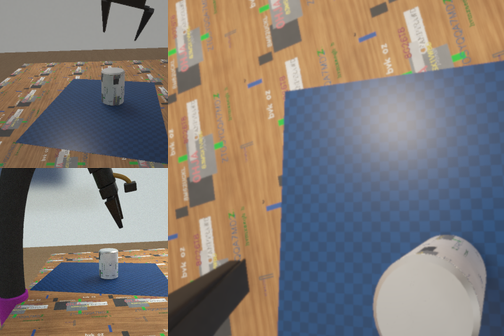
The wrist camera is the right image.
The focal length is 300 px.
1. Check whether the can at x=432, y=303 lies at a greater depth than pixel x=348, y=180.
No
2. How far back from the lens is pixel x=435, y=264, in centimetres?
19.0 centimetres
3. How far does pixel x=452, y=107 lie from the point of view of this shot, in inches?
11.7 inches
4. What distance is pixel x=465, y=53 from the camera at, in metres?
0.294 metres
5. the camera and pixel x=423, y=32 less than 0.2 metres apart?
No
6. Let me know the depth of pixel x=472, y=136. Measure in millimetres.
283 millimetres
